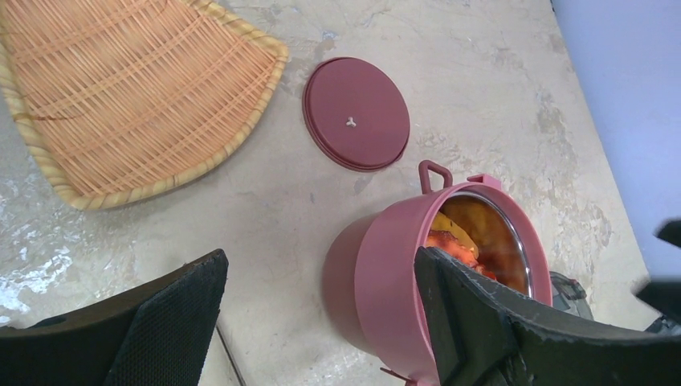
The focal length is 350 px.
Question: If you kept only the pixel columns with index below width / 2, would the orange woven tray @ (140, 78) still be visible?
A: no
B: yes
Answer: B

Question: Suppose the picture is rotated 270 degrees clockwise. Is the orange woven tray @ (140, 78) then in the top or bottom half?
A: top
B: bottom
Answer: B

